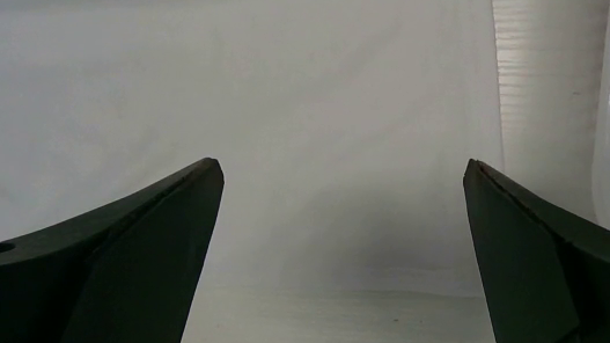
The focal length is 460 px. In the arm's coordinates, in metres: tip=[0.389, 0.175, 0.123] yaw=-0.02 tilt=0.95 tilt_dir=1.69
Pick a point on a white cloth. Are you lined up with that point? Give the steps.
White cloth: at (264, 5)
Where the gripper would land if it went straight down: (387, 160)
Offset right in the picture ≈ -0.073 m
Offset up in the picture ≈ 0.091 m
Picture right, in the arm's axes = (cos(yaw), sin(yaw)) = (cos(-0.02), sin(-0.02)) = (1.000, -0.020)
Picture up, in the arm's axes = (-sin(yaw), cos(yaw)) = (0.020, 1.000)
Move = offset right * picture right + offset up * picture up = -0.073 * (1.000, -0.020) + 0.091 * (0.020, 1.000) = (-0.071, 0.092) m
Goal = tip + move = (0.389, 0.175) + (-0.071, 0.092) = (0.318, 0.267) m
Length of the move = sqrt((-0.071)^2 + 0.092^2) = 0.116 m
Lined up (within 0.02 m)? 0.116 >= 0.02, so no
